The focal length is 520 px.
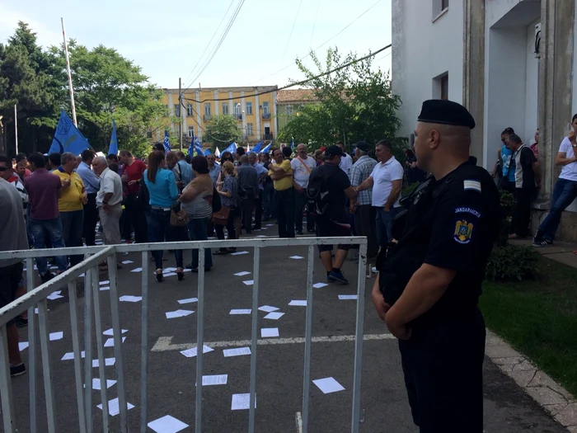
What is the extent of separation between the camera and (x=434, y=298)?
2.04 m

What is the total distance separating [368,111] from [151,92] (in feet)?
135

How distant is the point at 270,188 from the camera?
14.8 m

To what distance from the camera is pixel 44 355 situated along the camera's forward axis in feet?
8.06

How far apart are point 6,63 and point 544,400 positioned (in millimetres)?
48940

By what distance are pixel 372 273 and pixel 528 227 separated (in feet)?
12.4

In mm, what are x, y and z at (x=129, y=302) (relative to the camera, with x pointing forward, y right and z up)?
(6750, -2058, -1112)

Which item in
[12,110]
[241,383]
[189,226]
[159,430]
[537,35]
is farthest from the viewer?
[12,110]

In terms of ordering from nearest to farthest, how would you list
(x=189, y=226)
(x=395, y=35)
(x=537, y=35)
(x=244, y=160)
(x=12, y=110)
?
(x=189, y=226) < (x=537, y=35) < (x=244, y=160) < (x=395, y=35) < (x=12, y=110)

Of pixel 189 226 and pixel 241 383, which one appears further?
pixel 189 226

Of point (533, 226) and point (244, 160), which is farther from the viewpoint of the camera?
point (244, 160)

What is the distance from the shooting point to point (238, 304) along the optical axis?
6.41 metres

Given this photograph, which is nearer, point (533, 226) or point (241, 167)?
point (533, 226)

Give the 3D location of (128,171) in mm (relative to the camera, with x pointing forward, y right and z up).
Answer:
(10547, -3249, 902)

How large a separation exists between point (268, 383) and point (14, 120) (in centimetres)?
4632

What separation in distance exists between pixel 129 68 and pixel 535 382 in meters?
53.6

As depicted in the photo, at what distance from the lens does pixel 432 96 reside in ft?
50.4

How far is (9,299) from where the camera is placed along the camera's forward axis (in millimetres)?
4852

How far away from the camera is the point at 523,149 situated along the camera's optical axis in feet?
30.2

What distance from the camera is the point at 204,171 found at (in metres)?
8.08

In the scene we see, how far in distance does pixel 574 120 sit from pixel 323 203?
4079 mm

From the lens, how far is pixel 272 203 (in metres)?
15.2

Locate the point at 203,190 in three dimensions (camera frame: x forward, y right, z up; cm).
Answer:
(805, -132, 41)
